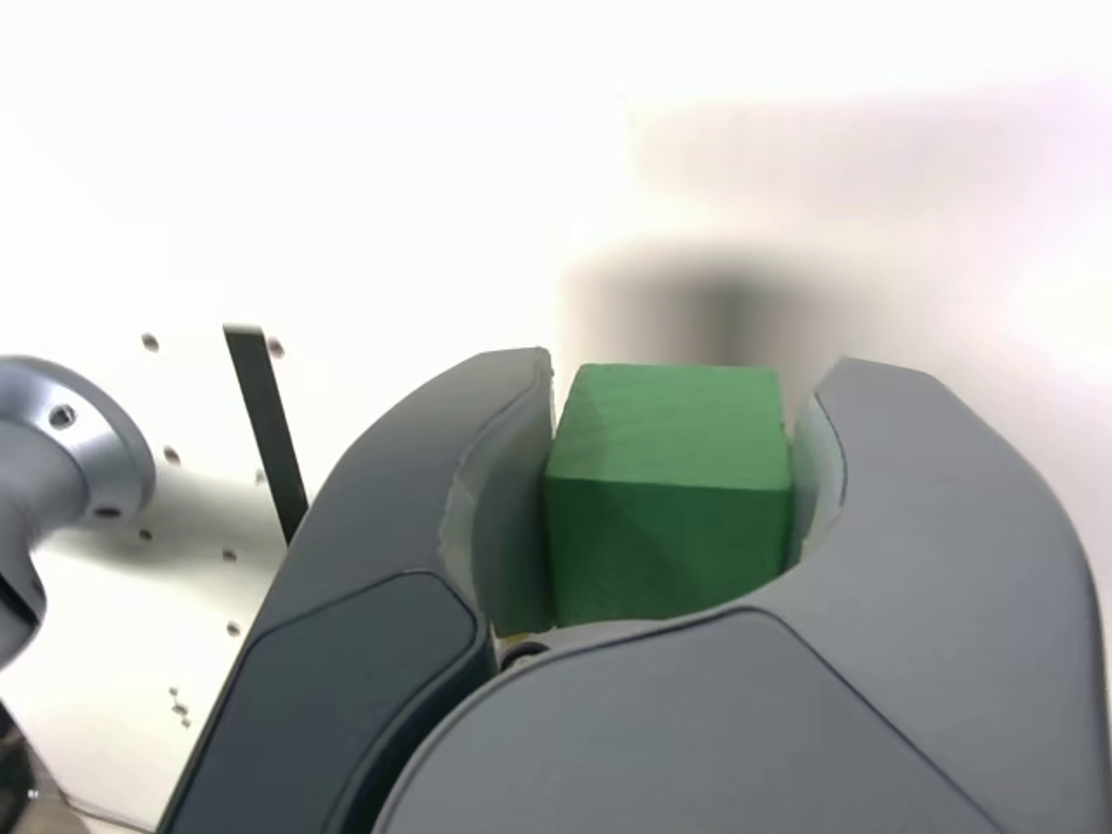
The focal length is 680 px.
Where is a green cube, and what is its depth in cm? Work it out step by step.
Position in the image: (669, 492)
Opposite edges: (544, 494), (791, 494)
Span in the image = 791 - 544 = 247 px
True span ≈ 3.7 cm
Distance from the camera = focal length · true span / span in the image = 680 · 3.7 / 247 = 10.2 cm
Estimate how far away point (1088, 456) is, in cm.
27.2
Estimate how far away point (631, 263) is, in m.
0.262
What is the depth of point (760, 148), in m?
0.233
